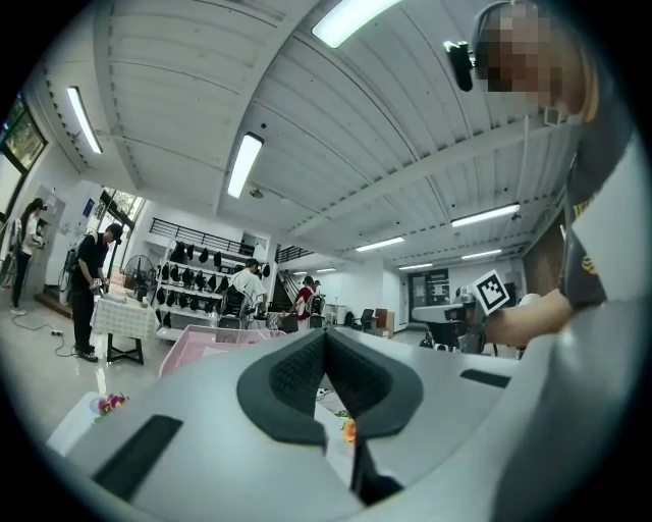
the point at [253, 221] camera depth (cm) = 355
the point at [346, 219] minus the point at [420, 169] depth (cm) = 166
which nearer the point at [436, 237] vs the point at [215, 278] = point at [215, 278]
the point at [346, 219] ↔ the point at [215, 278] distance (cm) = 283
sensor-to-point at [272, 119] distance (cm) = 127
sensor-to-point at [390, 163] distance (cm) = 174
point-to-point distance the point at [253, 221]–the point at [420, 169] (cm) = 355
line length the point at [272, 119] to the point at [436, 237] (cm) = 391
